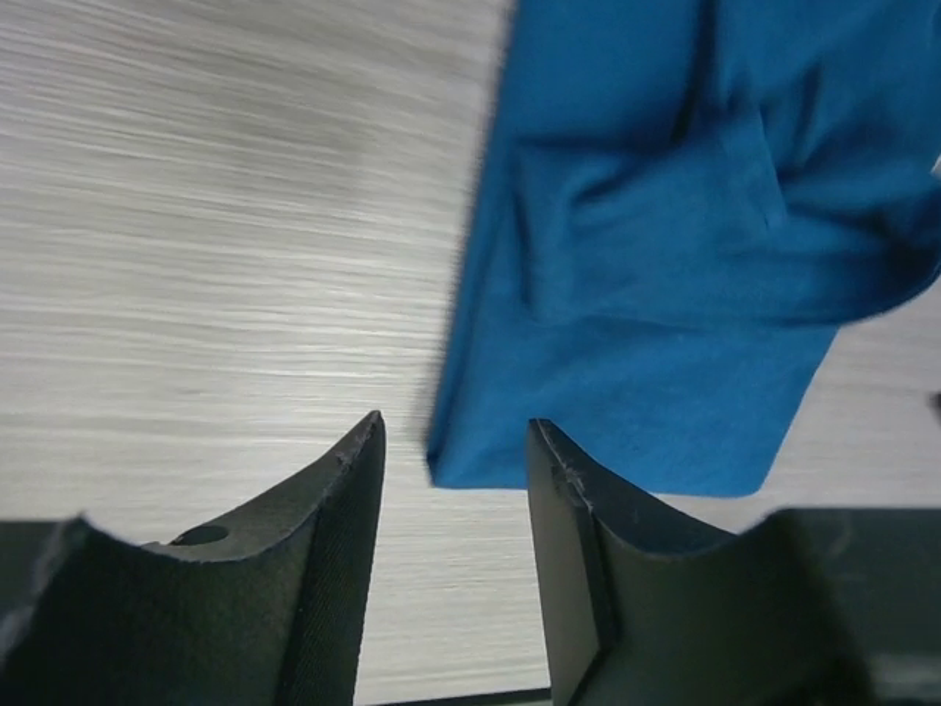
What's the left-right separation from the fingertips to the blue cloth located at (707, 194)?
Right 9.0 cm.
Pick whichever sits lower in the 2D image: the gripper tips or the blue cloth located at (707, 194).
The gripper tips.
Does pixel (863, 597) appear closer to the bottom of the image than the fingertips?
Yes.
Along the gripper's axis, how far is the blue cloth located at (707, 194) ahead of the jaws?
About 9.6 cm.
